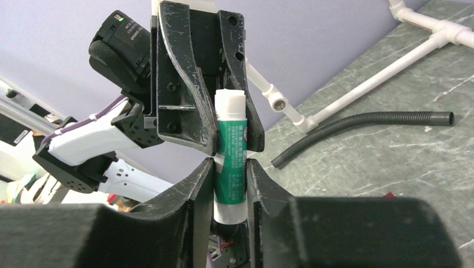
check: width of the glue stick near column 229, row 97 < 3 centimeters?

Yes.

Depth estimate for the black corrugated hose near column 415, row 118, please. No need to be exact.

45 centimeters.

Tell me the distance from the camera to the glue stick near column 229, row 97. No need to be exact.

13 centimeters.

